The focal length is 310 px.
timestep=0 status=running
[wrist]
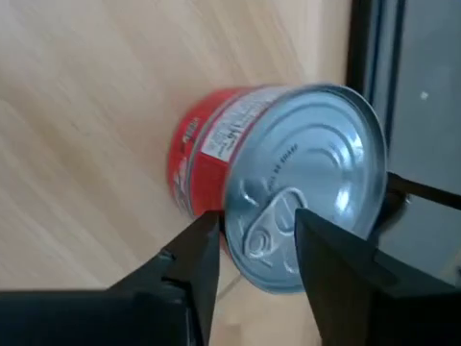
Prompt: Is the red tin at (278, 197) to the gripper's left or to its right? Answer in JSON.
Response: {"result": "right"}

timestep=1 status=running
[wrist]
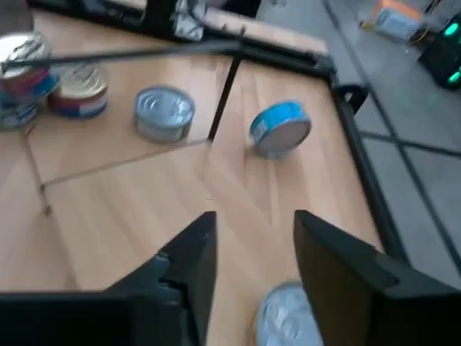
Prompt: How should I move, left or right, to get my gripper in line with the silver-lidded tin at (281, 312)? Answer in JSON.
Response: {"result": "right"}

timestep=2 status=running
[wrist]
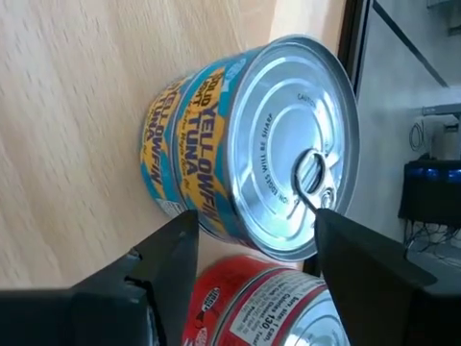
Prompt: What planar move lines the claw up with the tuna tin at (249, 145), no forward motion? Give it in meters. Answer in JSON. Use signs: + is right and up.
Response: {"right_m": -0.002, "up_m": 0.025}

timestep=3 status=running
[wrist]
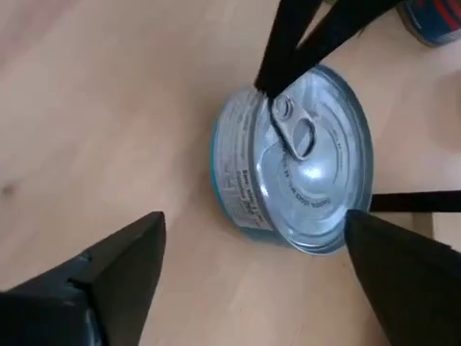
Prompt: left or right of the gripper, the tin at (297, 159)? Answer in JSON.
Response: {"result": "right"}

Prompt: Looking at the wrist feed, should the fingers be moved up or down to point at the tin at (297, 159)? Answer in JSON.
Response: {"result": "up"}

